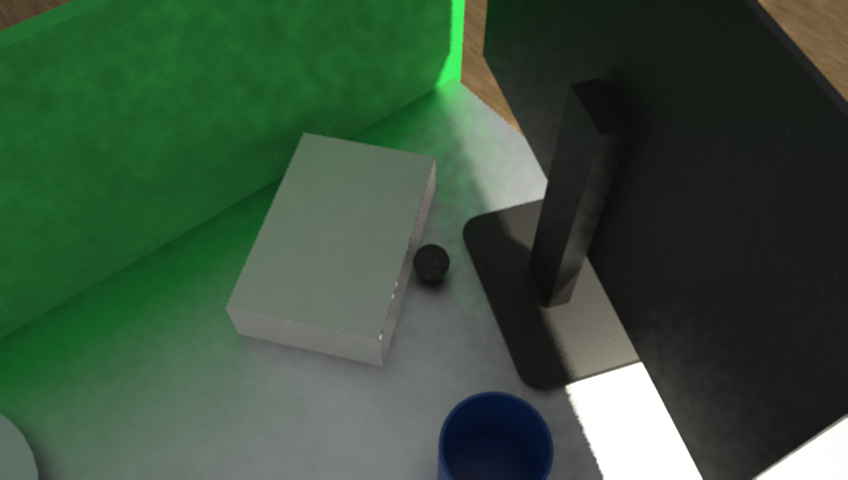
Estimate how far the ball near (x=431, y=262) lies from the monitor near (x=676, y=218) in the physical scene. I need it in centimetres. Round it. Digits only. 30
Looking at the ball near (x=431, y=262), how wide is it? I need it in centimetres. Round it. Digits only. 4
